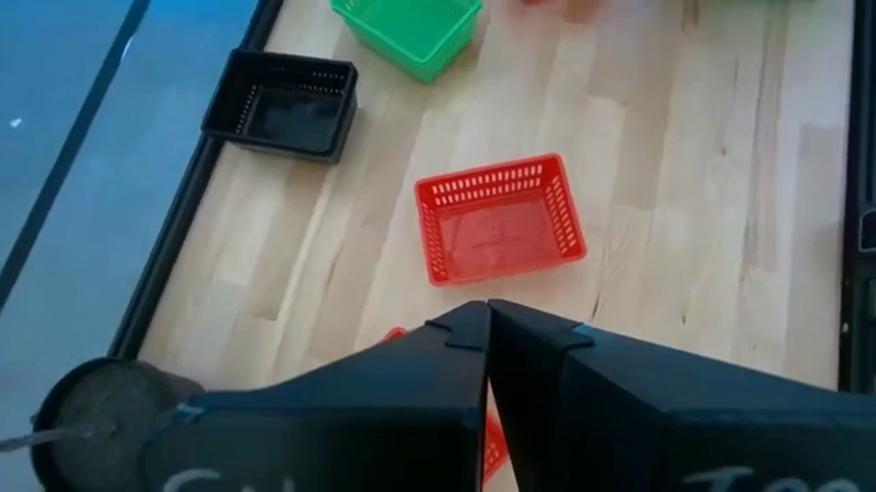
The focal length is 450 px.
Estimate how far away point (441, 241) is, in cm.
49.8
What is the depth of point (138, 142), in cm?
156.7
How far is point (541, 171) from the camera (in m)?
0.48
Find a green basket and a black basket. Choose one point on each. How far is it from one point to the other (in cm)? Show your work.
Green basket: pixel (418, 32), depth: about 58.3 cm
Black basket: pixel (281, 110), depth: about 55.4 cm
Difference in the image plane: about 20.4 cm
Depth difference = 58.3 - 55.4 = 2.9 cm
Distance = sqrt(difference in the image plane^2 + depth difference^2) = sqrt(20.4^2 + 2.9^2) = 20.6 cm
